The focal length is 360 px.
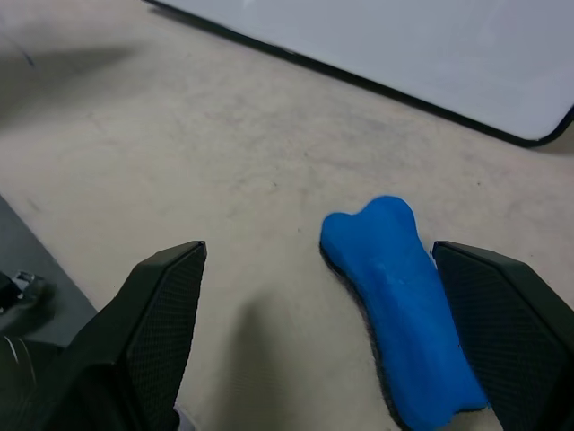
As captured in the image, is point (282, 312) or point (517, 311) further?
point (282, 312)

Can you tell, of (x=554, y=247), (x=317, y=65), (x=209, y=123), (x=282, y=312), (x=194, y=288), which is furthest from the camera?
(x=317, y=65)

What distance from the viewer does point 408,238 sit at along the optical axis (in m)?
0.130

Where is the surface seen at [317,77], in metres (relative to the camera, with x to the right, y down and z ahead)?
(0.023, -0.088, 0.227)

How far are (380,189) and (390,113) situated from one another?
0.061 meters

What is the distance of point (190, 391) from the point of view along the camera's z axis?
111 mm

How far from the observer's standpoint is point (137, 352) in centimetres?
6.0

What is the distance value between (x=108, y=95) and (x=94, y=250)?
4.31 inches

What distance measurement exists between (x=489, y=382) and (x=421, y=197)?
0.109 m

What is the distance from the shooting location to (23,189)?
16.0 centimetres

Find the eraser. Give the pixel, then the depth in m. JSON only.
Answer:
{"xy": [399, 304], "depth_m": 0.115}

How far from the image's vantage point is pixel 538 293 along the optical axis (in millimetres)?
69

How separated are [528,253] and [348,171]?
9.0 centimetres

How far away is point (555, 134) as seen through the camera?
188 mm

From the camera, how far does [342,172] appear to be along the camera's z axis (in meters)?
0.181

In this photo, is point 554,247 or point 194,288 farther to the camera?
point 554,247

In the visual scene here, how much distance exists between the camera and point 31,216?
0.151 metres

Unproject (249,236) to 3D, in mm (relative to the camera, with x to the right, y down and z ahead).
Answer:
(-14, 9, 152)
